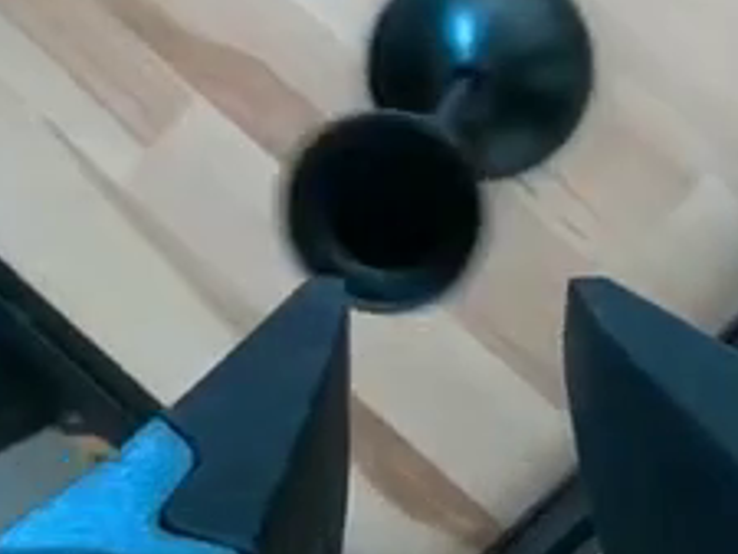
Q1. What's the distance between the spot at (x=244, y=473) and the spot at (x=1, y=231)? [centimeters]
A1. 33

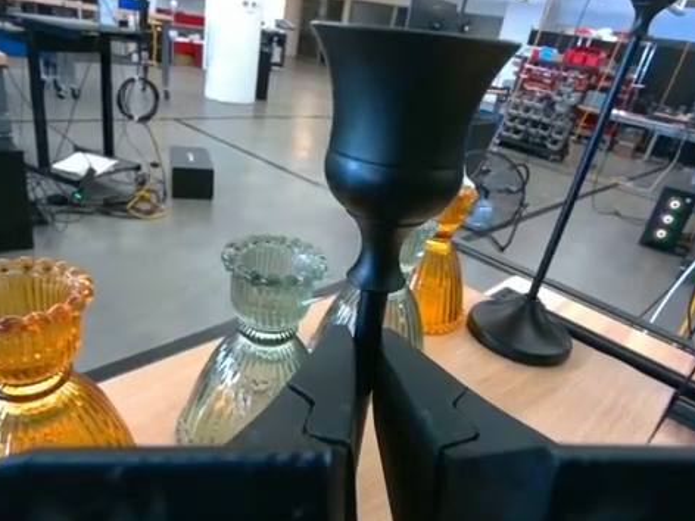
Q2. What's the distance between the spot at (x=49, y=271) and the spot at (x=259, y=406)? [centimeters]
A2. 9

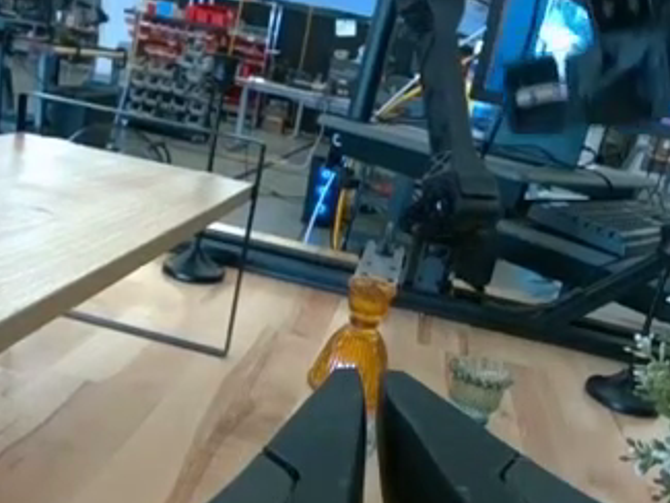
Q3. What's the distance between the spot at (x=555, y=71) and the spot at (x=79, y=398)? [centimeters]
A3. 46

